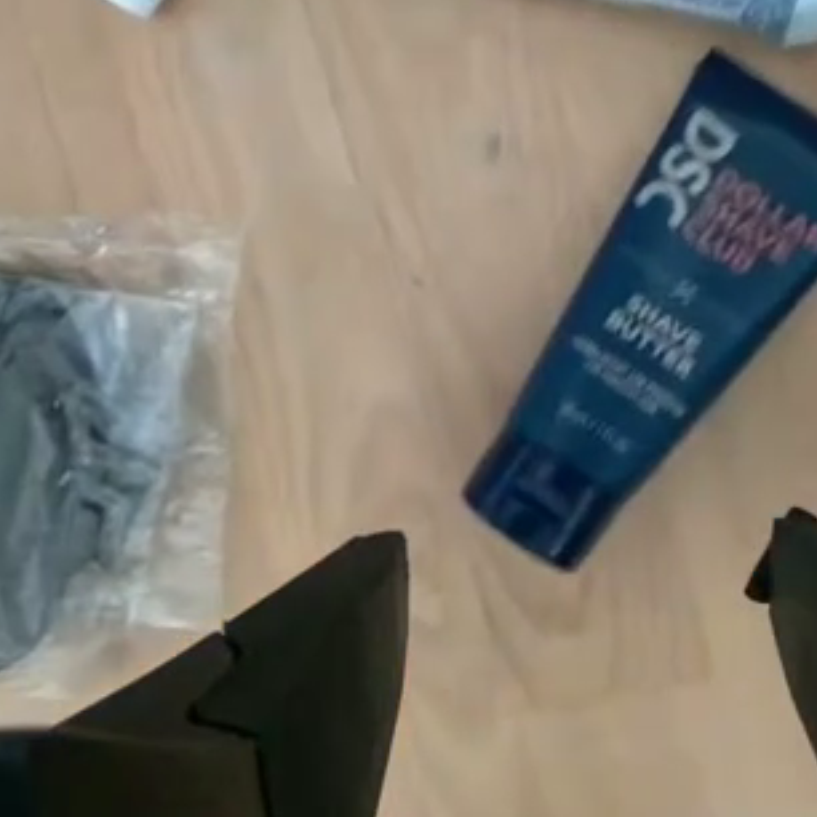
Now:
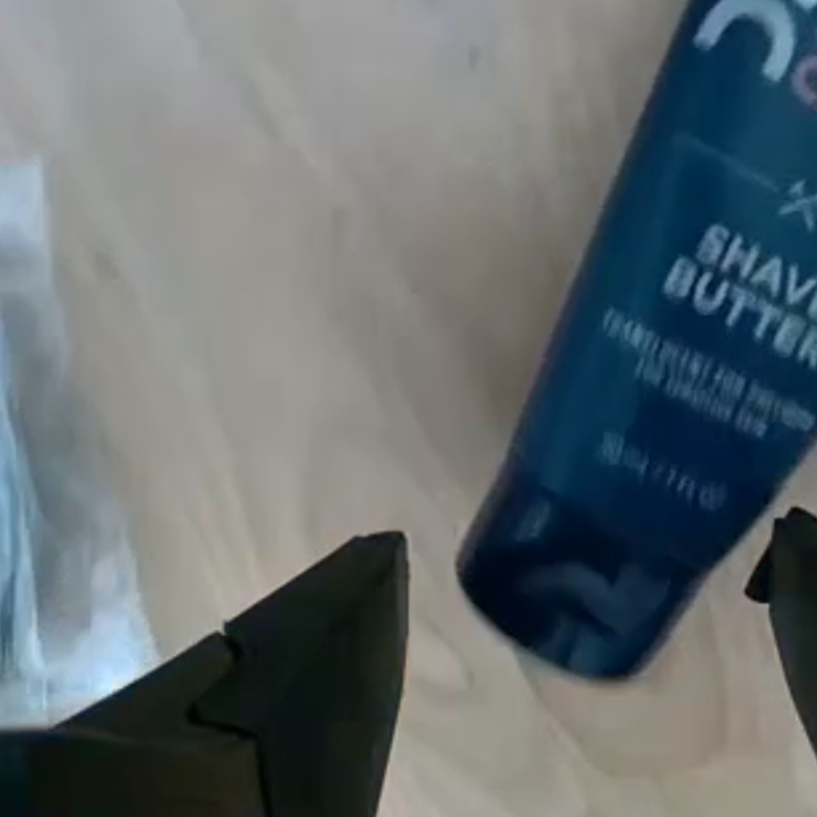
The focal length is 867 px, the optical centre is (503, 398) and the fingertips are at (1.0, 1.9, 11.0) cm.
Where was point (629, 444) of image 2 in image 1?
[578, 407]
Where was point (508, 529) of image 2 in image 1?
[499, 463]
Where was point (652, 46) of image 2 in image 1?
[612, 205]
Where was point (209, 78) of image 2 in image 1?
[354, 193]
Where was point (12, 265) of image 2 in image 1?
[207, 285]
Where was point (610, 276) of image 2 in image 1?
[575, 320]
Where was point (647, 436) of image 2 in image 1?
[588, 403]
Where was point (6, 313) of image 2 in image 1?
[194, 314]
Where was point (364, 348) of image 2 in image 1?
[415, 363]
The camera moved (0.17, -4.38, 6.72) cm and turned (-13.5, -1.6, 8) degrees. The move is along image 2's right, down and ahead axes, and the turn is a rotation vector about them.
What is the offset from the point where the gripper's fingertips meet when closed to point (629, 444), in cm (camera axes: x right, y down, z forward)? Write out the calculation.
In image 1: (578, 407)
Lens distortion: small
Corrected for the turn = (578, 407) rotated by (13.5, 1.6, -8) degrees = (591, 187)
Parallax in y = 187 - 444 = -257 px
Pixels from centre = 187 - 398 = -211 px
Depth = (focal length · move down - pixels from centre · move ahead) / parallax = (867 · (-4.38) - (-211) · 6.72) / (-257) = (-3797.46 - (-1417.92)) / (-257) = -2379.54 / (-257) = 9.3 cm
Right of the camera = (x - centre x) · depth / focal length = (629 - 503) · 9.3 / 867 = 1.4 cm
Down from the camera = (y - centre y) · depth / focal length = (444 - 398) · 9.3 / 867 = 0.5 cm
Offset = (right, down, depth) - fingertips = (1.4, 0.5, 9.3) - (1.0, 1.9, 11.0) = (0.4, -1.4, -1.7) cm
Would closing now pinch that exact spot? no
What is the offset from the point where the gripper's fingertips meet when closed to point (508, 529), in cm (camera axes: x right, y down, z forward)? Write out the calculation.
In image 1: (499, 463)
Lens distortion: small
Corrected for the turn = (499, 463) rotated by (13.5, 1.6, -8) degrees = (518, 256)
Parallax in y = 256 - 529 = -273 px
Pixels from centre = 256 - 398 = -142 px
Depth = (focal length · move down - pixels from centre · move ahead) / parallax = (867 · (-4.38) - (-142) · 6.72) / (-273) = (-3797.46 - (-954.24)) / (-273) = -2843.22 / (-273) = 10.4 cm
Right of the camera = (x - centre x) · depth / focal length = (508 - 503) · 10.4 / 867 = 0.1 cm
Down from the camera = (y - centre y) · depth / focal length = (529 - 398) · 10.4 / 867 = 1.6 cm
Offset = (right, down, depth) - fingertips = (0.1, 1.6, 10.4) - (1.0, 1.9, 11.0) = (-0.9, -0.3, -0.6) cm
Would closing now pinch that exact spot? yes
